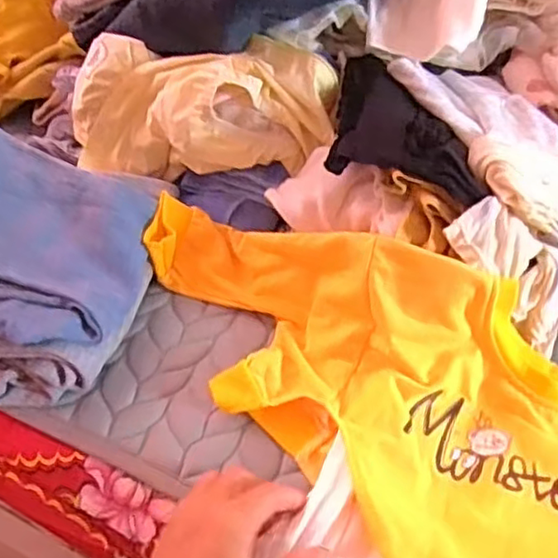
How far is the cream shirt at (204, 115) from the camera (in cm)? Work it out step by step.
Edges: (70, 108), (334, 115)
Physical size ≈ 24.9 cm
Size in pixels = √((334 − 70)² + (115 − 108)²) = 264 px
Focal length ≈ 660 px
Depth = focal length × physical size ÷ size in pixels = 660 × 24.9 ÷ 264 = 62.2 cm
